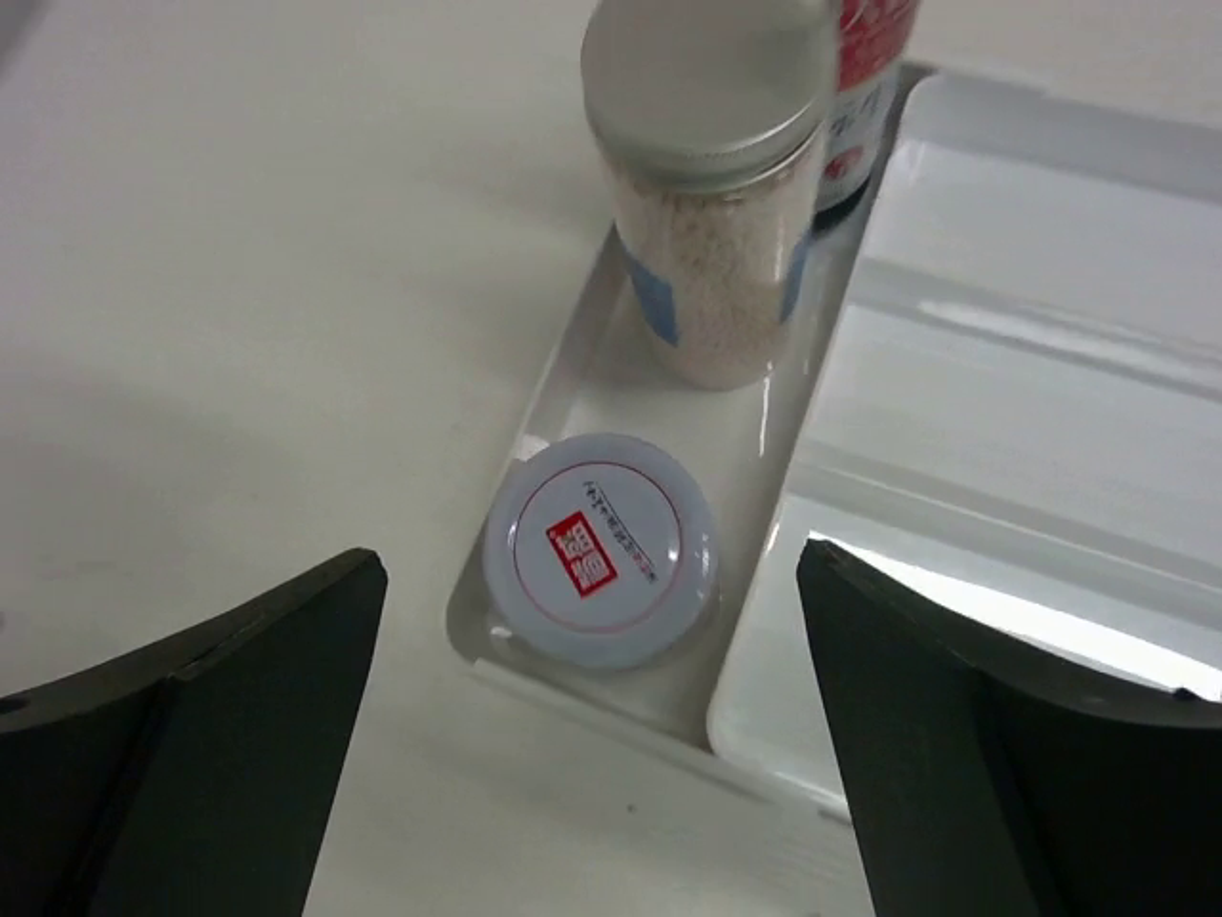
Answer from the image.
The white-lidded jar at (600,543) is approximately 62 mm in width.
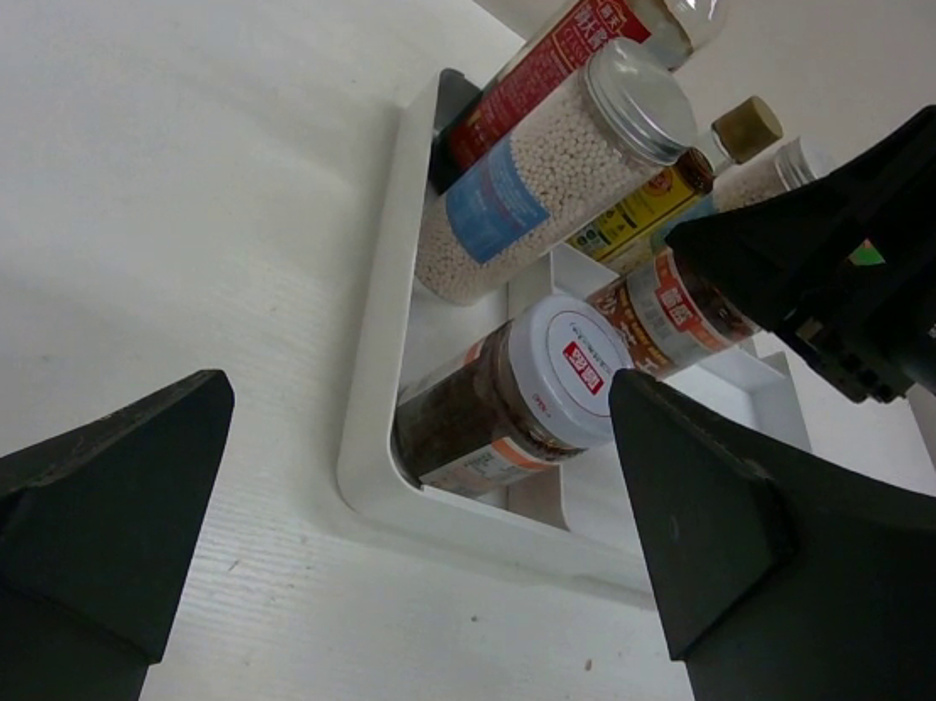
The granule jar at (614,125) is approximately 55 mm in width.
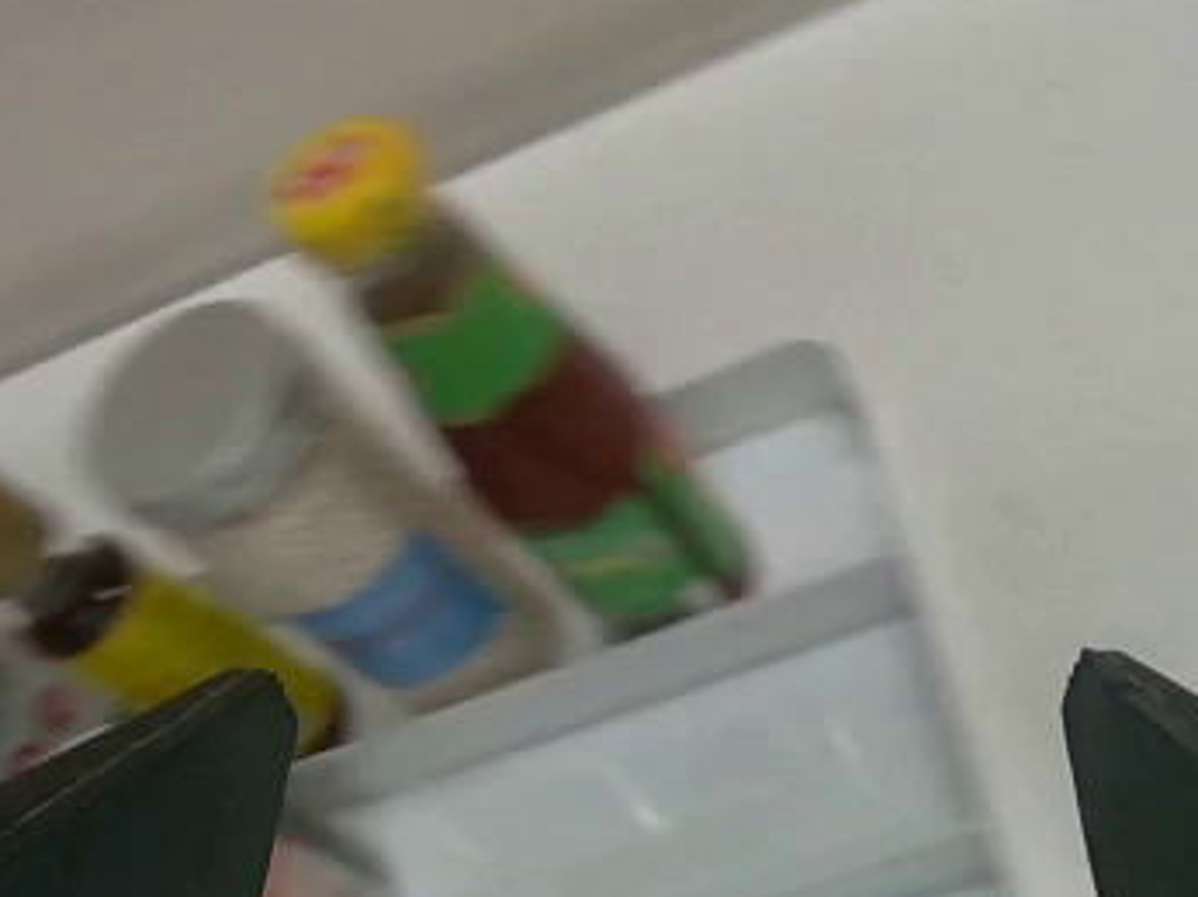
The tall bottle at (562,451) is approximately 40 mm in width.
